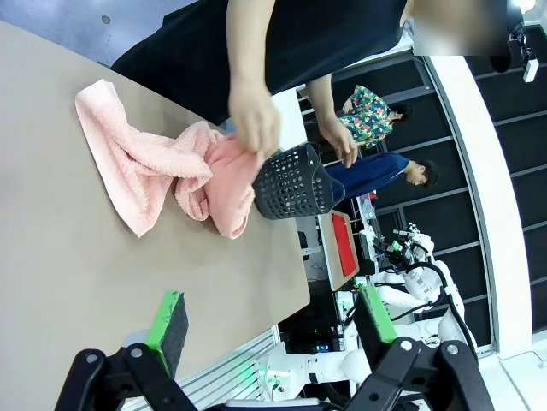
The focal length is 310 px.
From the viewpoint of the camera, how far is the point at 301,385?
978 mm

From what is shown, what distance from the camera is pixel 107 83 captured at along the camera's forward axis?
44.9 cm

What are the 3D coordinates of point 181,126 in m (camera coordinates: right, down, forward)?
(-0.215, -0.199, 0.698)

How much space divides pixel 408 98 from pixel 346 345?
3.365 metres

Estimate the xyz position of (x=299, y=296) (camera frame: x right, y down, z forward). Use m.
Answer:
(0.102, 0.321, 1.126)

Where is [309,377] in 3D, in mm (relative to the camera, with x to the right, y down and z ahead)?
(130, 578, 967)

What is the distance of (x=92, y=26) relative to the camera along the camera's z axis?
143.1 centimetres

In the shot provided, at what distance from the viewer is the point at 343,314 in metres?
2.061

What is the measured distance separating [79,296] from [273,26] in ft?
2.046

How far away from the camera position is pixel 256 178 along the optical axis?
3.188 ft

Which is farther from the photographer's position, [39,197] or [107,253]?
[107,253]

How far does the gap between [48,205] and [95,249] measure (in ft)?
0.334

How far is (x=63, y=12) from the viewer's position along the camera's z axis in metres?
1.217

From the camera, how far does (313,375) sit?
96.3 centimetres

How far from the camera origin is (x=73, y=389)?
2.95 inches

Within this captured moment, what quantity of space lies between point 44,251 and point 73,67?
319 millimetres

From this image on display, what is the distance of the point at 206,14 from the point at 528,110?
4386 millimetres

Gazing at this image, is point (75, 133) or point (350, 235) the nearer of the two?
point (75, 133)

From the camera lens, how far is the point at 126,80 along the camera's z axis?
21.49 inches

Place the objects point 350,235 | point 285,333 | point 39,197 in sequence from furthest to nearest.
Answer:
point 350,235 > point 285,333 > point 39,197

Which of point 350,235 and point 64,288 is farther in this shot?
point 350,235

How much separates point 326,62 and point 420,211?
366.0 cm

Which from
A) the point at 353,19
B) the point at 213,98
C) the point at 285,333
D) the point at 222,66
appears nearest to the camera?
the point at 353,19
